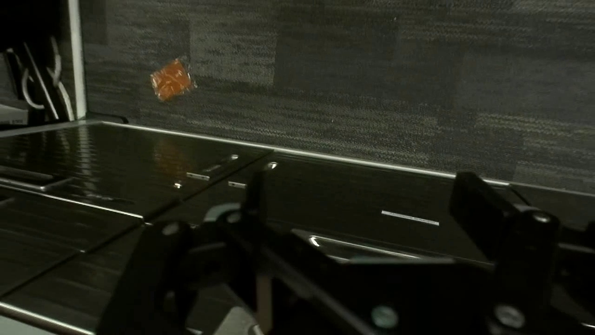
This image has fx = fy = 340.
Query: Estimate depth: the orange packet at pixel (170, 79). Report lengths in centimetres. No need to be exact.
Result: 125
Query: What is the depth value of the spot at (143, 21) in centimetres? No need to be exact.
Result: 122
Query: At what distance from the camera does the drawer handle at pixel (361, 249) appear in centimetres? No need to be exact.
Result: 47
